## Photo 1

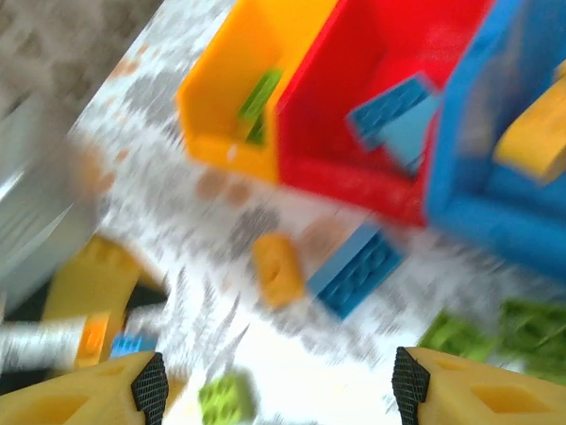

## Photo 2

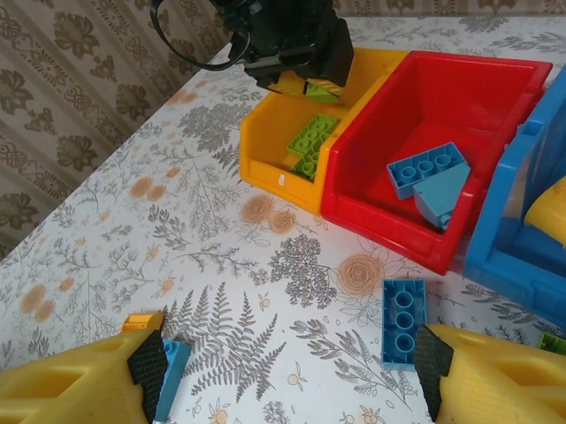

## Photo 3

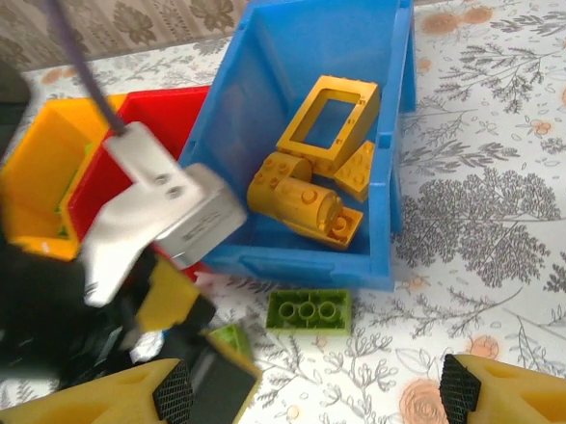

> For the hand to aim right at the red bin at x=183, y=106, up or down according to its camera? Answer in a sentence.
As shown by the wrist cam, the gripper reaches the red bin at x=183, y=106 in aim by moving up.
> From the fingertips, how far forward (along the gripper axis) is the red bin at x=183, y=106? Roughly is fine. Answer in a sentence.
Looking down the gripper's axis, the fingertips are behind the red bin at x=183, y=106 by 13 in.
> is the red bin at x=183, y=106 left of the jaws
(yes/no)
Yes.
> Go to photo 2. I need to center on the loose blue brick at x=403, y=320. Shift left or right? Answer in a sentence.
Relative to my fingers, the loose blue brick at x=403, y=320 is on my right.
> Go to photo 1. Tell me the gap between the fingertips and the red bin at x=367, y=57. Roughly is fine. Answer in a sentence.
The red bin at x=367, y=57 lies roughly 12 in from the fingertips.
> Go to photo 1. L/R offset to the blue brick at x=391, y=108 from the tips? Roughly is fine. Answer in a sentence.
The off-center distance of the blue brick at x=391, y=108 from the gripper centerline is 4 in to the right.
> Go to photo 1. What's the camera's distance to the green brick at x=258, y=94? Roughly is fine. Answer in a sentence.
The distance between the lens and the green brick at x=258, y=94 is 15 in.
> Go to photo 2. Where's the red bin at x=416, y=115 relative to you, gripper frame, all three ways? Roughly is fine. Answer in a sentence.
The move that takes the tool tip to the red bin at x=416, y=115, in its own frame, is 5 in to the right, 0 in up and 12 in forward.
